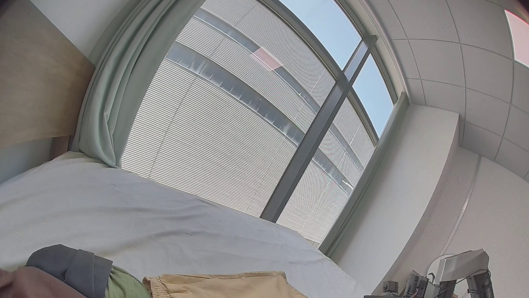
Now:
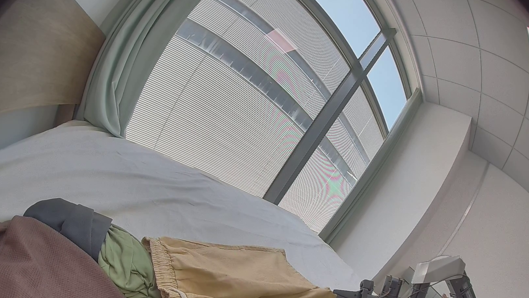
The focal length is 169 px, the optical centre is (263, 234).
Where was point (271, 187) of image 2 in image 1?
[269, 202]
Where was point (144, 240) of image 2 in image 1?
[145, 280]
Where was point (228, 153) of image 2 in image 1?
[223, 174]
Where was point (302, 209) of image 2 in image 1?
[301, 222]
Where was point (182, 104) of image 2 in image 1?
[174, 129]
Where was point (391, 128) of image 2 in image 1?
[380, 134]
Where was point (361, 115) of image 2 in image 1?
[350, 124]
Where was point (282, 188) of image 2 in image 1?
[280, 203]
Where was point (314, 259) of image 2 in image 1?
[315, 275]
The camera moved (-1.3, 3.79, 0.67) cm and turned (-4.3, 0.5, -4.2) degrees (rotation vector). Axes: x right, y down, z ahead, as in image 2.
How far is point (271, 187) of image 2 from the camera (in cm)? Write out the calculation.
In image 1: (269, 202)
Lens distortion: small
Without the rotation = (269, 202) rotated by (4.3, -0.5, 4.2) degrees = (270, 189)
Shift in y = 189 - 187 = 2 px, too small to triangulate
Depth ~ 158.1 cm
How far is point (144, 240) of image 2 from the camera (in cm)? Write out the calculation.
In image 1: (145, 280)
Lens distortion: too large to triangulate
Depth ~ 26.6 cm
